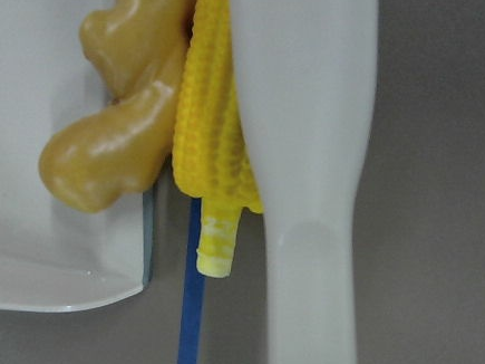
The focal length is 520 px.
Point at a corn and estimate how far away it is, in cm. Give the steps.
Pixel: (212, 165)
Endpoints: (192, 27), (229, 271)
Span in pixels = √((229 - 192)² + (271 - 27)²) = 247 px
Physical span ≈ 9.7 cm
Depth = focal length · physical span / span in pixels = 520 · 9.7 / 247 = 20.4 cm
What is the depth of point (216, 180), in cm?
19.7
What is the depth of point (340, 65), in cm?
12.8
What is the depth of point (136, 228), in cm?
24.4
